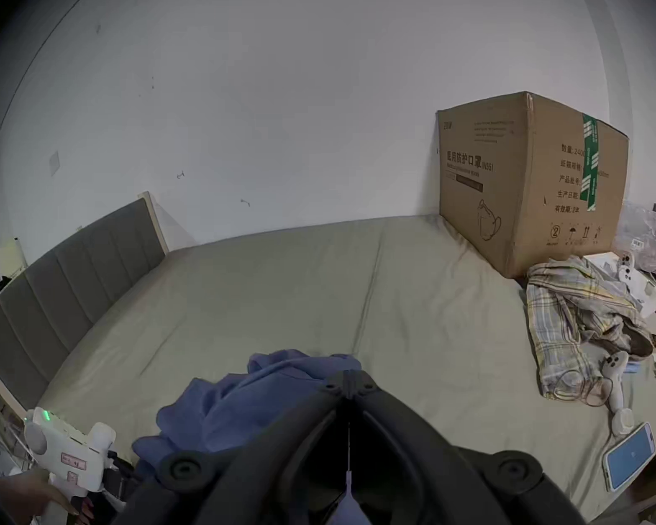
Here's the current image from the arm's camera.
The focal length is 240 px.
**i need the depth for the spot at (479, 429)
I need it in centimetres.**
23.2cm

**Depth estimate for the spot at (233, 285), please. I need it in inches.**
28.0in

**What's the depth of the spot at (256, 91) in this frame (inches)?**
33.6in

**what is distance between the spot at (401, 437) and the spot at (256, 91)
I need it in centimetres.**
118.7cm

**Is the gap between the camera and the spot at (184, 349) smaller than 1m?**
Yes

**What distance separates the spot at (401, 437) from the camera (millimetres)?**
56mm

